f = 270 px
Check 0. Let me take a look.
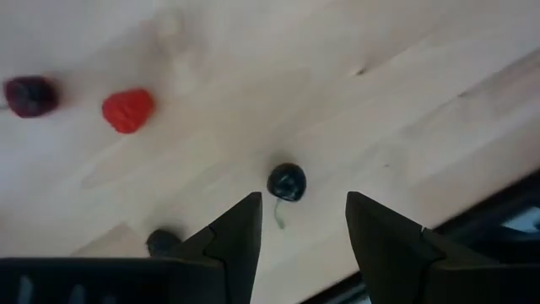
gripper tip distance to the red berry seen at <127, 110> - 5 inches
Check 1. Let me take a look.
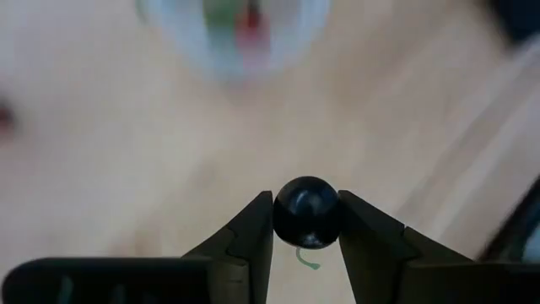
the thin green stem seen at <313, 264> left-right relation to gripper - right
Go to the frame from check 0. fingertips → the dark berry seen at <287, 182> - 3 inches
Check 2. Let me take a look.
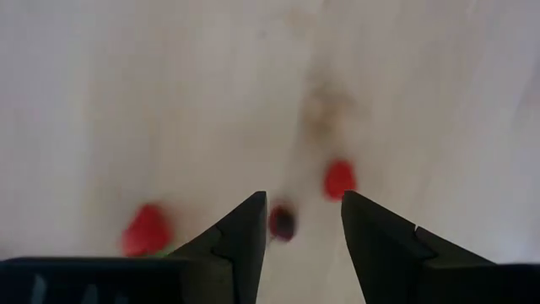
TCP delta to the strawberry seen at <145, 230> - left: 4 inches; down: 3 inches; forward: 3 inches
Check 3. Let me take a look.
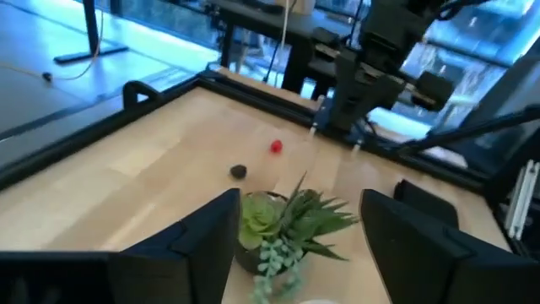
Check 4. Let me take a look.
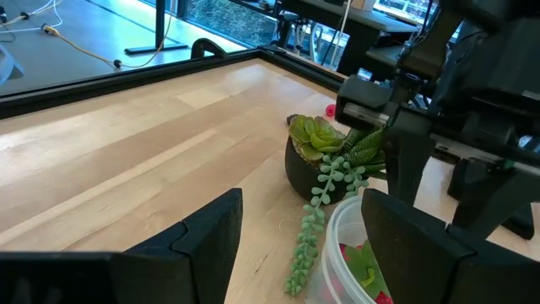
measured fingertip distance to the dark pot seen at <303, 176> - 7 inches
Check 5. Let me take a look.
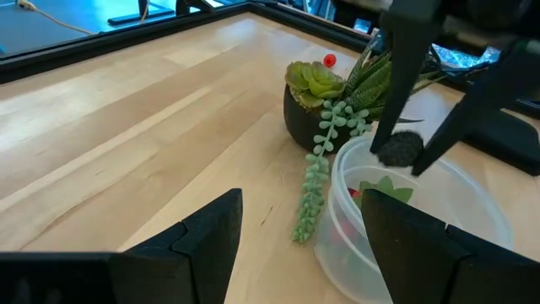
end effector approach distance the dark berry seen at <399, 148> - 2 inches
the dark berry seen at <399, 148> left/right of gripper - right
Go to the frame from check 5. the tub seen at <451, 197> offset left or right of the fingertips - right: 5 inches
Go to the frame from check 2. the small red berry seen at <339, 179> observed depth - 8 inches
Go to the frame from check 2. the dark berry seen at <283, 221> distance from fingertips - 4 inches
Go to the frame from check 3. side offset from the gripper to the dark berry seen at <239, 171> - left: 3 inches
